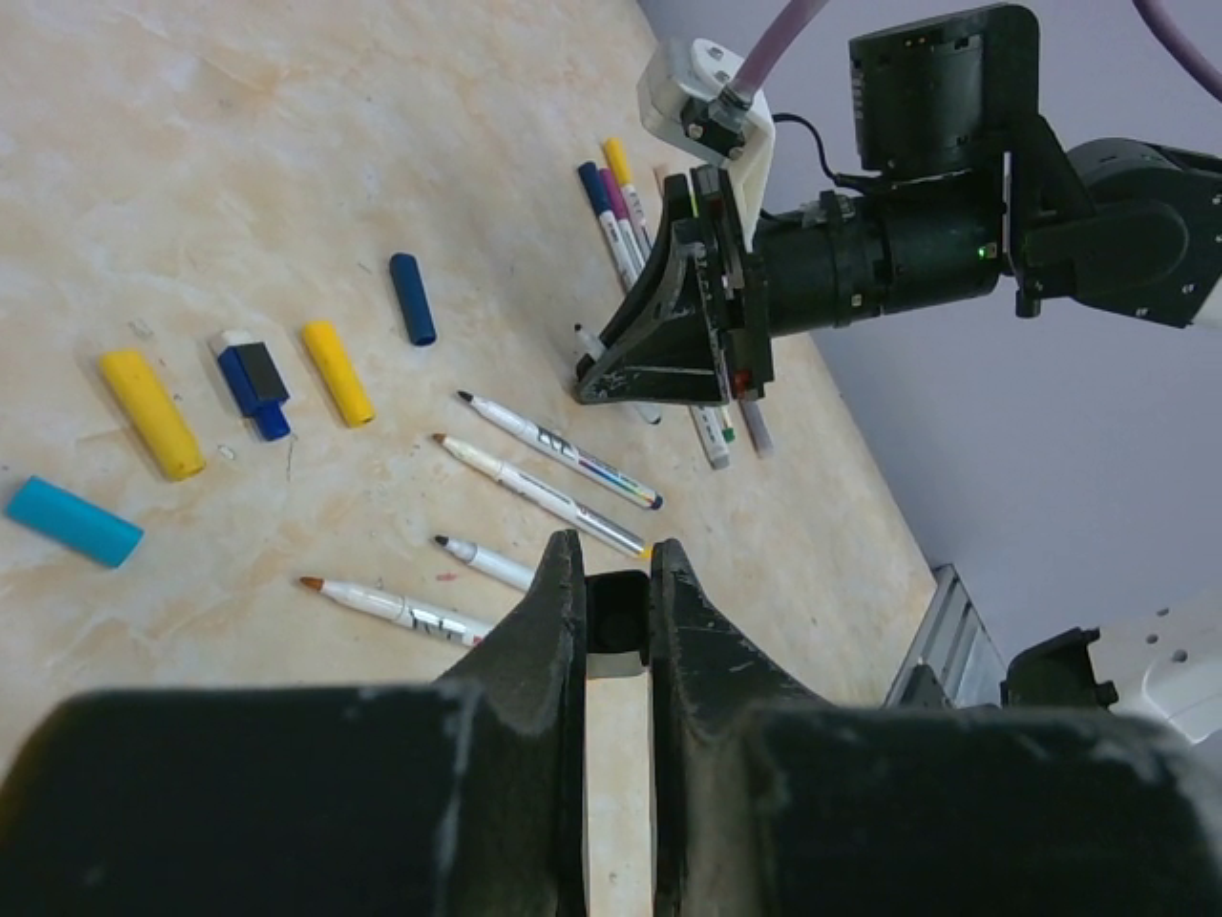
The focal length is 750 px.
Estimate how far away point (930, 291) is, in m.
0.335
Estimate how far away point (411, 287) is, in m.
0.331
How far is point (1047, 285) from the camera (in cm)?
30.7
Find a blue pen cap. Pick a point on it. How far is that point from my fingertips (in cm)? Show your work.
Where the fingertips would meet: at (625, 556), depth: about 14.9 cm
Blue pen cap: at (44, 507), depth: about 19.4 cm
Ahead = object depth - fingertip depth = 19.4 - 14.9 = 4.5 cm
Right of the fingertips: about -15.2 cm
Down from the fingertips: about -0.7 cm
Straight-line distance = sqrt(ahead^2 + right^2 + down^2) = sqrt(4.5^2 + (-15.2)^2 + (-0.7)^2) = 15.9 cm
